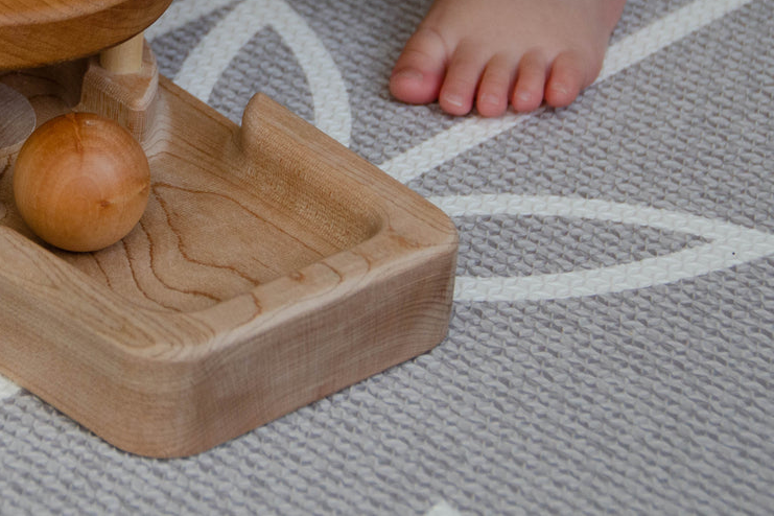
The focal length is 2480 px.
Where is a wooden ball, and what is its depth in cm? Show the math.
Pixel: (80, 181)
Edges: (55, 118), (104, 248)
Size in the image = sqrt((104 - 55)^2 + (248 - 118)^2) = 139 px
True size: about 4.4 cm
Distance = focal length * true size / size in the image = 2480 * 4.4 / 139 = 78.5 cm
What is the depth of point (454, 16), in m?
0.966
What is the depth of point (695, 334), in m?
0.827
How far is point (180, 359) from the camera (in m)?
0.735
